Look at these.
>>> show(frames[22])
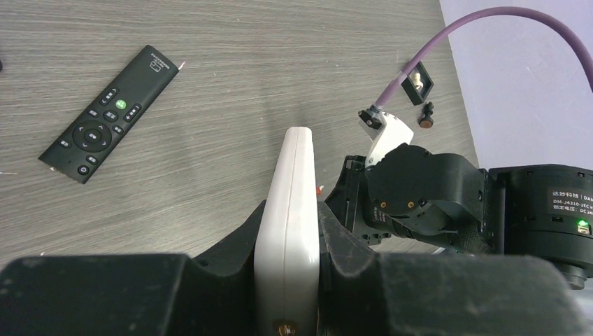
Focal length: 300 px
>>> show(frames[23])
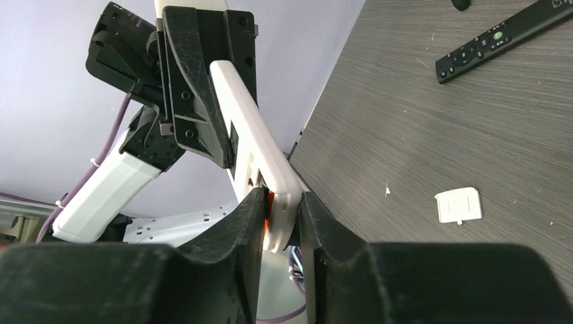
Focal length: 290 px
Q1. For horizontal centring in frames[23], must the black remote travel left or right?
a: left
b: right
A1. a

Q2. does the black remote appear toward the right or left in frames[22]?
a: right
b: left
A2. b

